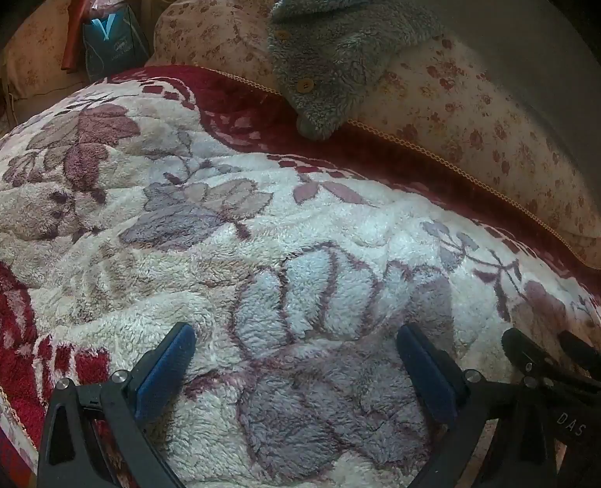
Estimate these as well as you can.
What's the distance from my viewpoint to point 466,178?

11.2 inches

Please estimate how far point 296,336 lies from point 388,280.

2.5 inches

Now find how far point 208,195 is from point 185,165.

3.0 inches

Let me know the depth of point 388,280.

5.2 inches

